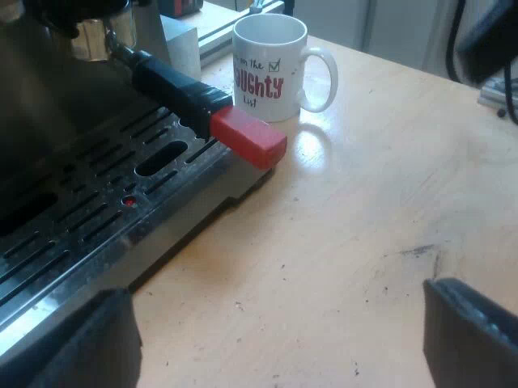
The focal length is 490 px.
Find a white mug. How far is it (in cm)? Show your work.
Position in the image: (271, 69)
Endpoints: (234, 68), (337, 66)
Size in pixels = sqrt((337 - 234)**2 + (68 - 66)**2) = 103 px
Real size ~ 11.3 cm
Depth = focal length * real size / size in pixels = 490 * 11.3 / 103 = 53.8 cm
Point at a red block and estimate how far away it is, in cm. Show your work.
Position in the image: (248, 137)
Endpoints: (210, 118), (282, 157)
Size in pixels = sqrt((282 - 210)**2 + (157 - 118)**2) = 82 px
Real size ~ 5.2 cm
Depth = focal length * real size / size in pixels = 490 * 5.2 / 82 = 31.1 cm
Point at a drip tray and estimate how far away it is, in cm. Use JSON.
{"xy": [90, 210], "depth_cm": 37.5}
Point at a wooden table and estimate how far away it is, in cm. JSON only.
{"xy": [364, 234], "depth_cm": 44.0}
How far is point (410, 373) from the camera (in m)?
0.343
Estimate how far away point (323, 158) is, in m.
0.520
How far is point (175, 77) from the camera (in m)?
0.330
